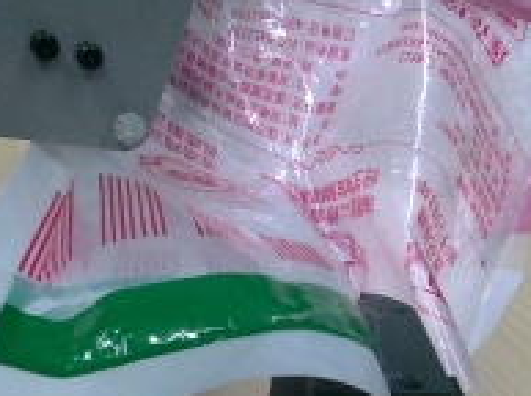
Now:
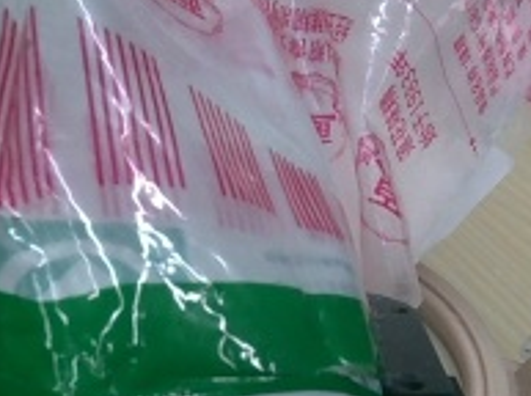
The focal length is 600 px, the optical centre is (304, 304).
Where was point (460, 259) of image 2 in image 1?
[476, 374]
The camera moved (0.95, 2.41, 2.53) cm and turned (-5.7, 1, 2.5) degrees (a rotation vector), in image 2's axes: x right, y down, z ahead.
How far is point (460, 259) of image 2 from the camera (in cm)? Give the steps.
Match in image 1: (476, 374)
Lens distortion: small
Corrected for the turn = (476, 374) rotated by (5.7, -1, -2.5) degrees = (465, 307)
Disparity in y = 307 - 259 = 48 px
Pixels from centre = 307 - 304 = 3 px
Depth = (focal length × move down - pixels from centre × move ahead) / disparity = (600 × 2.41 - 3 × 2.53) / 48 = (1446 - 7.59) / 48 = 1438.41 / 48 = 30.0 cm
